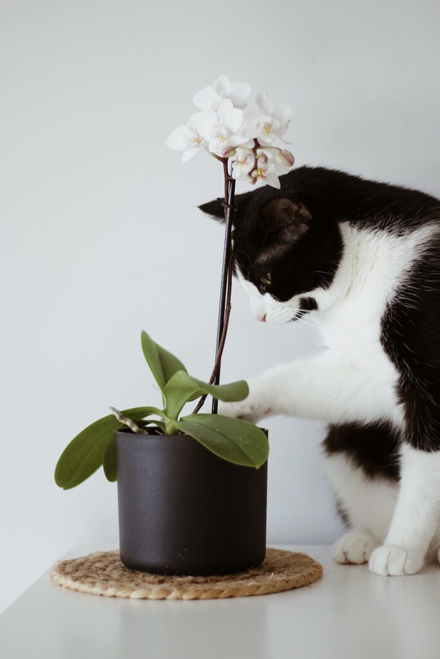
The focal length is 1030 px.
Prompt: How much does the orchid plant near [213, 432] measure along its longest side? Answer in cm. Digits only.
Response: 32.8

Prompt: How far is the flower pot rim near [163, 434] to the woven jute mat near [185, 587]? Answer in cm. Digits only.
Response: 12.0

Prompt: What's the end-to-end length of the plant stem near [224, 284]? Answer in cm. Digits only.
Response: 21.3

